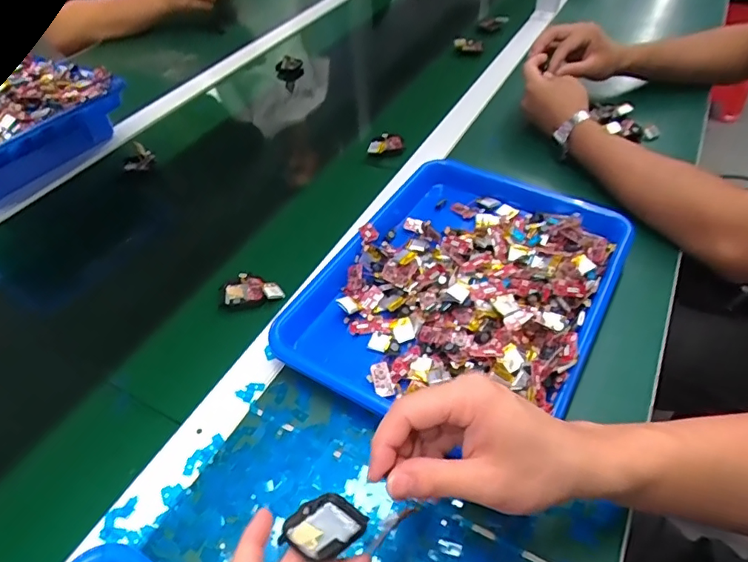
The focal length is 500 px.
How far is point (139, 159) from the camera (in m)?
0.68
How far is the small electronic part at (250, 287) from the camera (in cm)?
51.9
